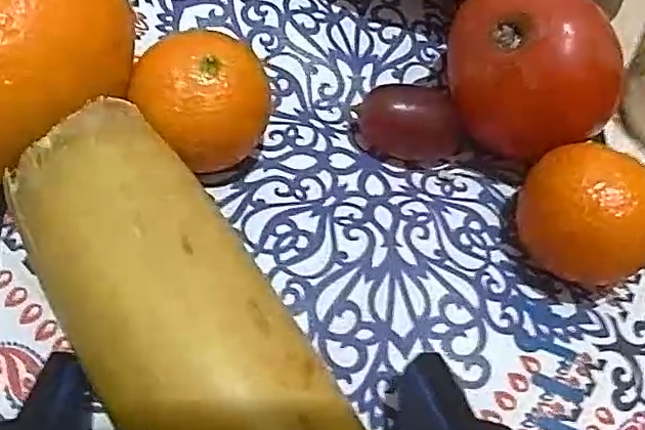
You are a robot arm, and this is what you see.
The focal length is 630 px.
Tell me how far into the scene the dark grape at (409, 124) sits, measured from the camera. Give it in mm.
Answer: 150 mm
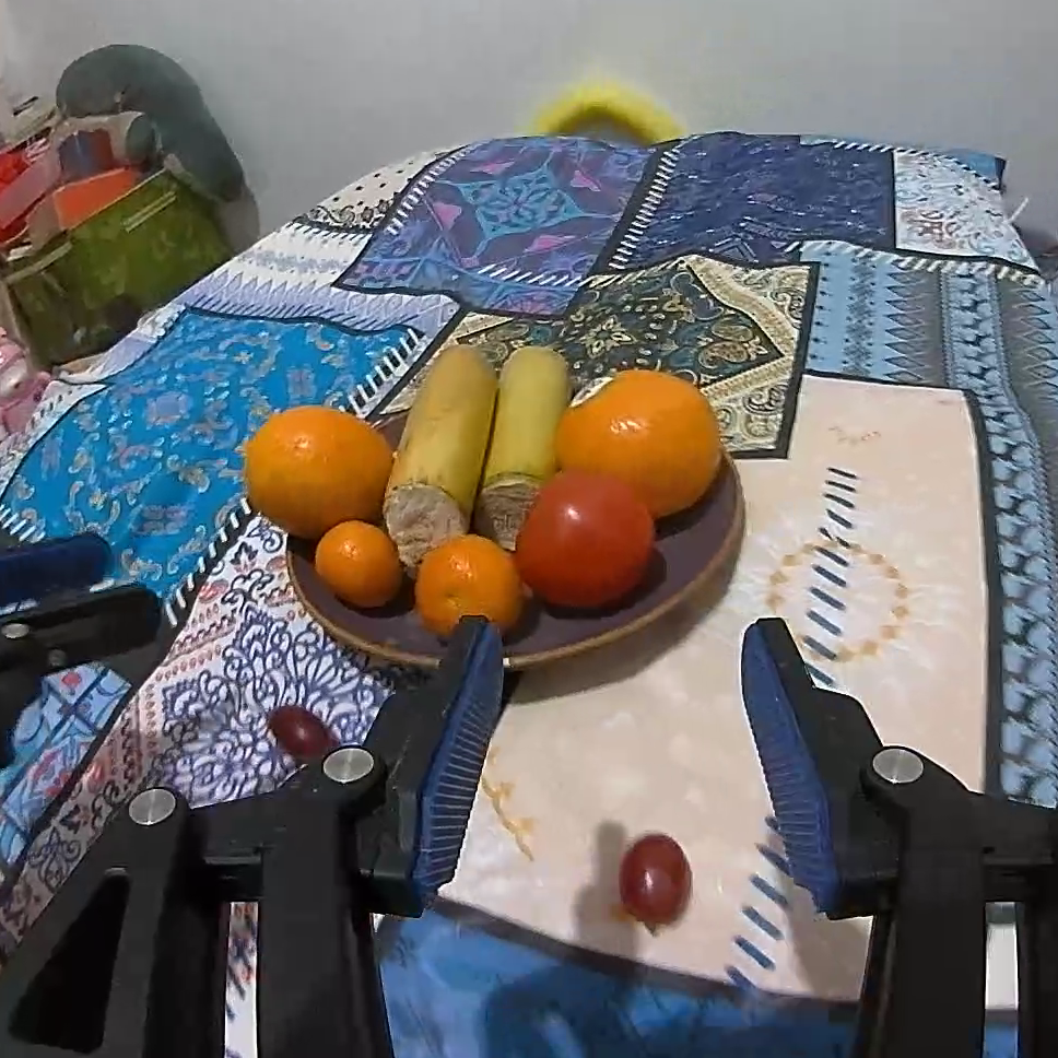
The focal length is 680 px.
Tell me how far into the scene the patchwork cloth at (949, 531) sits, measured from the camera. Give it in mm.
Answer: 251 mm
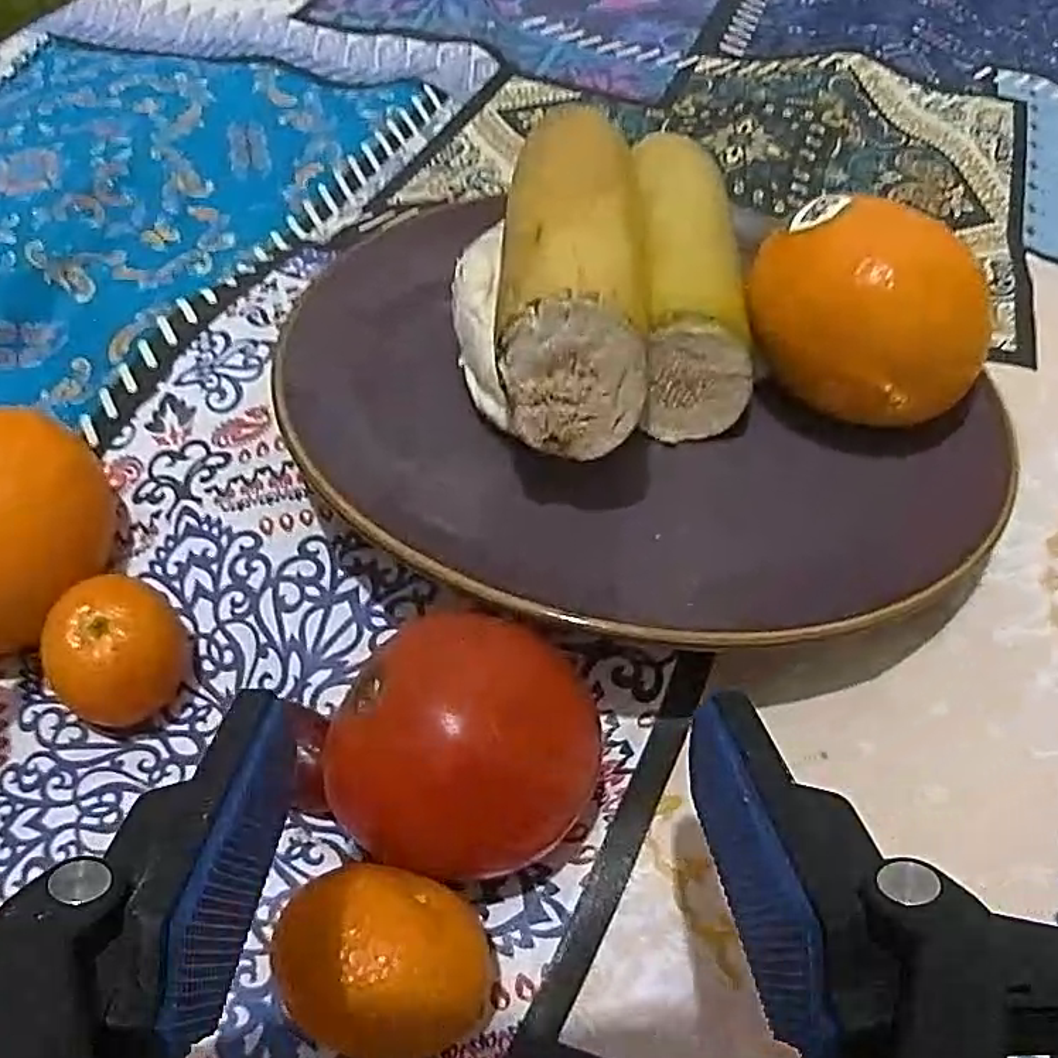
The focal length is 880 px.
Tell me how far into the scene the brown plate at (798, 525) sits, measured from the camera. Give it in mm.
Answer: 195 mm
